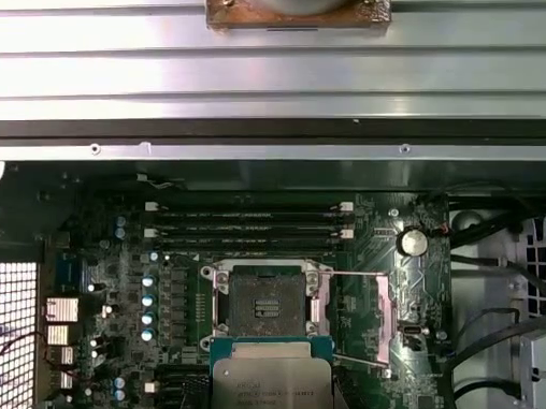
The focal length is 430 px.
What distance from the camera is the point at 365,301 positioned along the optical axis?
33.2 cm

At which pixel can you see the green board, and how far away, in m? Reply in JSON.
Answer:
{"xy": [411, 386], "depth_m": 0.325}

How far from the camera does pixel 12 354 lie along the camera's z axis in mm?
255

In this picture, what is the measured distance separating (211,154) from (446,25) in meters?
0.289

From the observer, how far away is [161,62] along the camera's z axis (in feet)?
1.195

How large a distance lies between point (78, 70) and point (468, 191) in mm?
339

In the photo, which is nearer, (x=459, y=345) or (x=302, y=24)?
(x=459, y=345)

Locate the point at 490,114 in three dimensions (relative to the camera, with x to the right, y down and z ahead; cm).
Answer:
(18.1, -7.5, 37.1)

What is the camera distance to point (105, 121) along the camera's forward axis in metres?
0.189

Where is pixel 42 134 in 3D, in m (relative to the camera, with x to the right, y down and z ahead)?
(-0.103, -0.031, 0.186)

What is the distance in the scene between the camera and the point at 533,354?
0.824 ft

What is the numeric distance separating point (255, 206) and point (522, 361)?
20.4 centimetres

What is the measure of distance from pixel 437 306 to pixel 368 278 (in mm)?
58

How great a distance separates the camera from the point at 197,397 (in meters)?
0.131

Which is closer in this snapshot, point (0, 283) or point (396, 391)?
point (0, 283)

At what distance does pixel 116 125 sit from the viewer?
7.45 inches

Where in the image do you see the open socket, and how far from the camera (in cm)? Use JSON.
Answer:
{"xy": [268, 301], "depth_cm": 32.5}

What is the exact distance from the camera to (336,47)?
37.3 cm

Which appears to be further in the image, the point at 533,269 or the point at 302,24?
the point at 302,24
